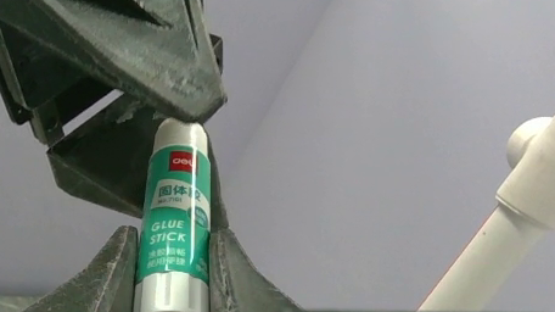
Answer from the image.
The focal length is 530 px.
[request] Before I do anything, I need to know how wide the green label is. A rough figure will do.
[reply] 2 cm
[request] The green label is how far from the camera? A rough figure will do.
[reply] 15 cm
